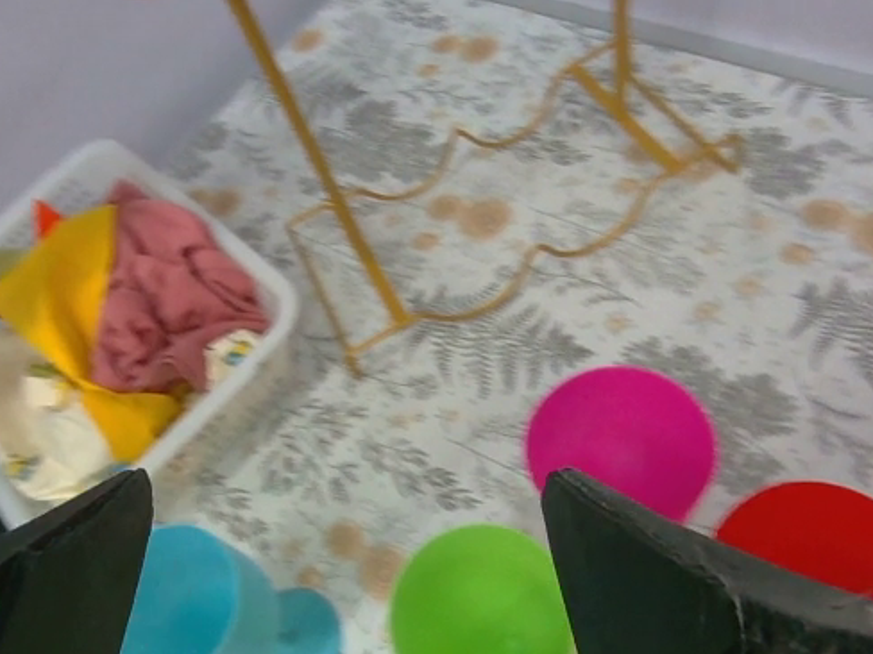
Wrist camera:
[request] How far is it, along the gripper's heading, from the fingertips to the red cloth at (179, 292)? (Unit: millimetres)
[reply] 321 mm.
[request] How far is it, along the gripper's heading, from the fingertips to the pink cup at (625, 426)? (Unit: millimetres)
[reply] 144 mm.
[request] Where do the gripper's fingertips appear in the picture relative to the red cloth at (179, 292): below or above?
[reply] Below.
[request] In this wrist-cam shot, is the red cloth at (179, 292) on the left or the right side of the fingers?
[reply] Left.
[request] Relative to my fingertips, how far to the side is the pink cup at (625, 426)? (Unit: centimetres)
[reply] 14.5 cm right.
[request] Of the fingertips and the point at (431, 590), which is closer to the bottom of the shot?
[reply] The point at (431, 590).
